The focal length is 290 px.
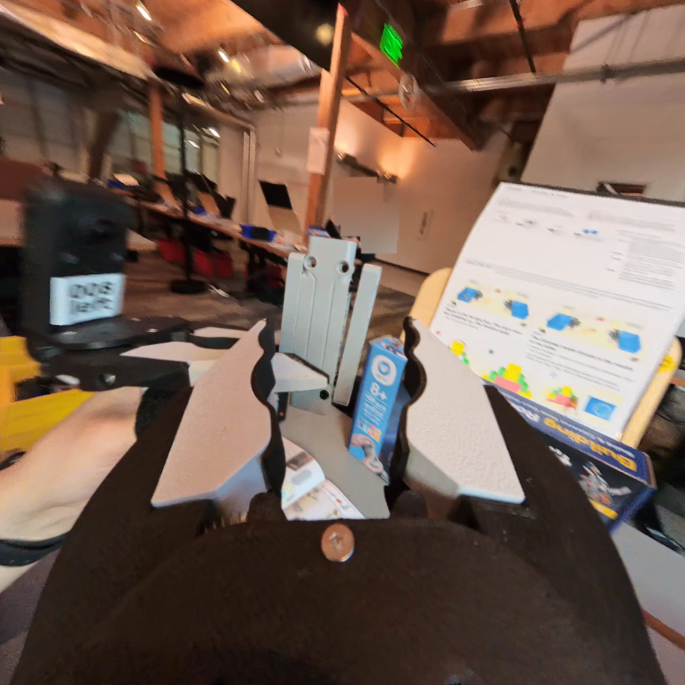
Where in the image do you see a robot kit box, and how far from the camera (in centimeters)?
(578, 463), 28.6 centimeters

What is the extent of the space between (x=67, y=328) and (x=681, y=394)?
9.621 ft

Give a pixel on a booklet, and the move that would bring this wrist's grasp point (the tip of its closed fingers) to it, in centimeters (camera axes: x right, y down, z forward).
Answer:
[315, 489], offset (-3.9, 23.7, 28.5)

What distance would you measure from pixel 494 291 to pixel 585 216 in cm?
18.3

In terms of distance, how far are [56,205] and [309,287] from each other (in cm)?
13.3

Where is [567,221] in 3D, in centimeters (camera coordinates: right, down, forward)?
(35.5, -19.1, 45.3)

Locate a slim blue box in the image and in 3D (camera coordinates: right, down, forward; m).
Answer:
(377, 392), at (0.055, 0.078, 0.444)

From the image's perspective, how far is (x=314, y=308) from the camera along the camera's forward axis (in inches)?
5.53

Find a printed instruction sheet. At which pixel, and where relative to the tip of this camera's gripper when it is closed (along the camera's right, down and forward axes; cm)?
(556, 297), offset (31.3, -5.3, 26.6)

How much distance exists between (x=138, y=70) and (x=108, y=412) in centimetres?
740.3

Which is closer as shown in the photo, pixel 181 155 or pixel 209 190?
pixel 181 155

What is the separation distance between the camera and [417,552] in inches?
1.93

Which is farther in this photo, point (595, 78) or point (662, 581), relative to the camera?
point (595, 78)

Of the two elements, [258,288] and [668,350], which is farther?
[258,288]

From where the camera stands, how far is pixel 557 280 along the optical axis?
421 millimetres

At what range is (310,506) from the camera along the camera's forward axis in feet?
1.347

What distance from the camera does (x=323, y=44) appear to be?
2767 mm

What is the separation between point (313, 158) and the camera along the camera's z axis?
3.383m

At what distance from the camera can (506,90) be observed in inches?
188.19

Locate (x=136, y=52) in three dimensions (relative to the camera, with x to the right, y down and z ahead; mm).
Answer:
(-3435, -4839, 4791)

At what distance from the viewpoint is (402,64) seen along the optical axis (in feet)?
11.831

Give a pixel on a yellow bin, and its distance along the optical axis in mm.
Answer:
(22, 408), 372 mm
